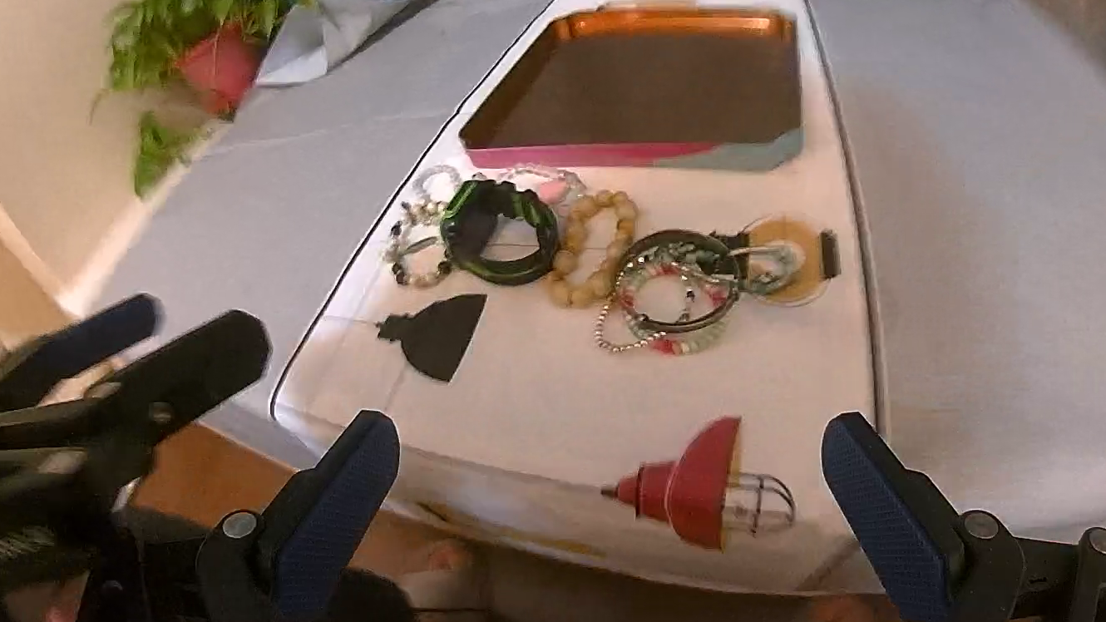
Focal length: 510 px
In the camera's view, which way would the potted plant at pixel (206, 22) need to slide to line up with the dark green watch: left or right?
Right.

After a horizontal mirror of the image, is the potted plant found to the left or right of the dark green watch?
Right.

